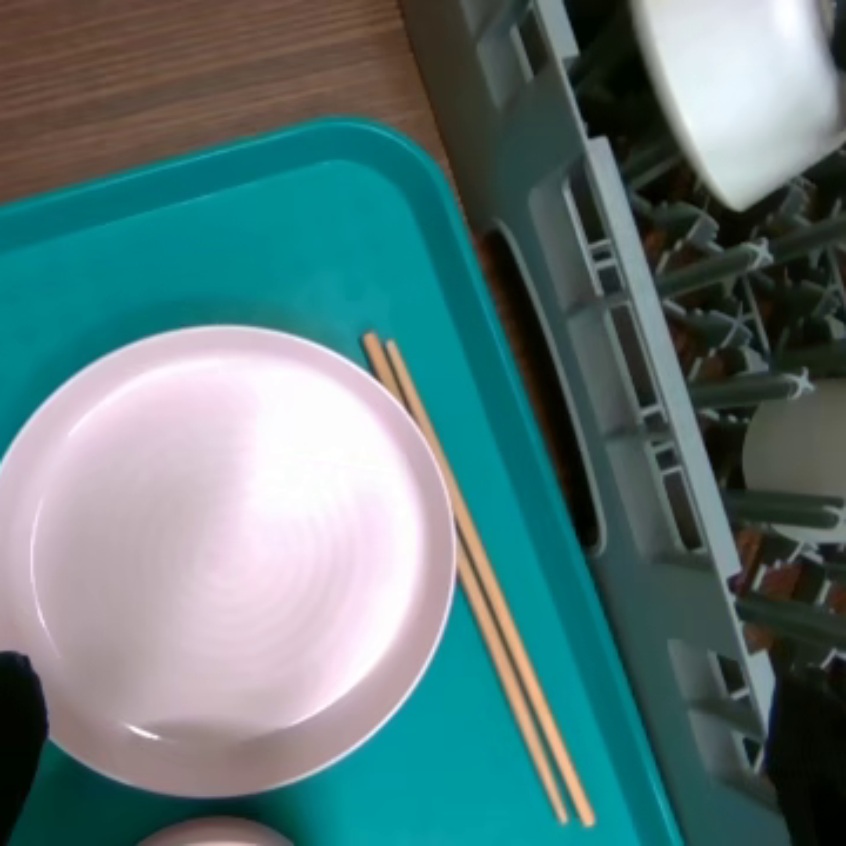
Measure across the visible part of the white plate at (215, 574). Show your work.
Physical size ≈ 18.6 cm
Edges: (88, 366), (347, 750)
Apparent size = sqrt((347 - 88)^2 + (750 - 366)^2) = 463 px
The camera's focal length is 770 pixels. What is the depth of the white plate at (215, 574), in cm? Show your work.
Distance from the camera = focal length * physical size / apparent size = 770 * 18.6 / 463 = 30.9 cm
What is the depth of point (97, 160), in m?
0.321
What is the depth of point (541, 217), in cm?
30.6
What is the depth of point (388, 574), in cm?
33.4
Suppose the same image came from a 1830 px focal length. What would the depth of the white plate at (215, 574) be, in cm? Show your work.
Distance from the camera = focal length * physical size / apparent size = 1830 * 18.6 / 463 = 73.5 cm
